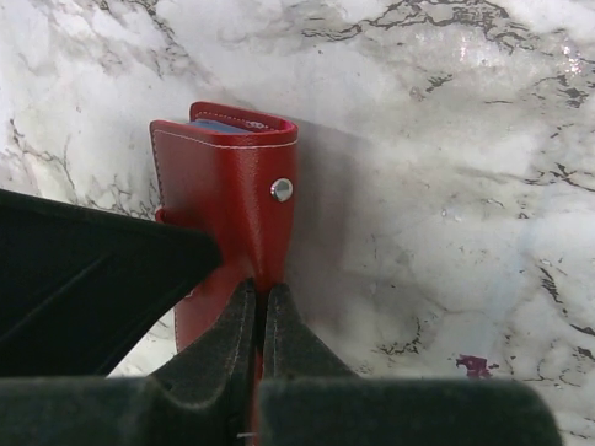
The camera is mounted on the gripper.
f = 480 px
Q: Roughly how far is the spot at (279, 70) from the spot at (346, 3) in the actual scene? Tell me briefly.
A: approx 3.1 centimeters
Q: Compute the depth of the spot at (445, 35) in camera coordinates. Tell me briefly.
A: It's 13.4 centimeters away.
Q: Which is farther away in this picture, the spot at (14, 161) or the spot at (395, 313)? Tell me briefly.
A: The spot at (14, 161) is the farther one.
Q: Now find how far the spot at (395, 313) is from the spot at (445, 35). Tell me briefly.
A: roughly 8.6 centimeters
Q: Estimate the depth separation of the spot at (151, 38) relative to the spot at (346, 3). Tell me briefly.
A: The spot at (151, 38) is 4.8 centimeters farther back.
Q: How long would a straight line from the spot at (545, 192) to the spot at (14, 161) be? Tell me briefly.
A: ~27.4 centimeters
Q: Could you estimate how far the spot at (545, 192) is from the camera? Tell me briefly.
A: Looks like 12.7 centimeters.
